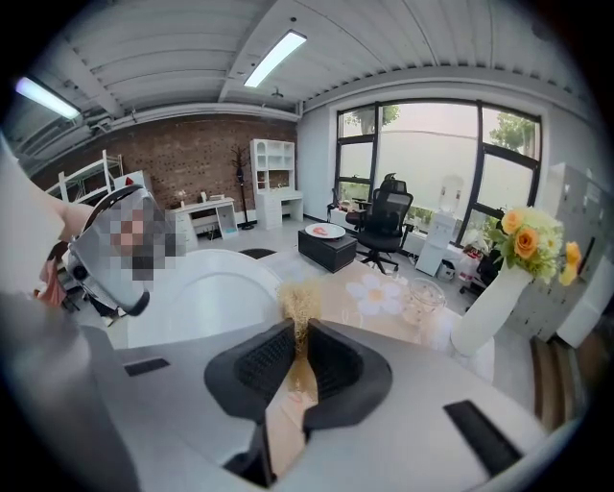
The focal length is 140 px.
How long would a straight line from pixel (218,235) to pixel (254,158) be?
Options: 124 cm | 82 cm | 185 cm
185 cm
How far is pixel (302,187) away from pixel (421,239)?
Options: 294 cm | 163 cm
294 cm
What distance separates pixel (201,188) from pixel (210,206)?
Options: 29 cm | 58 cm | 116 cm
58 cm
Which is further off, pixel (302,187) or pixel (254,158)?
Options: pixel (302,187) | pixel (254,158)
pixel (302,187)
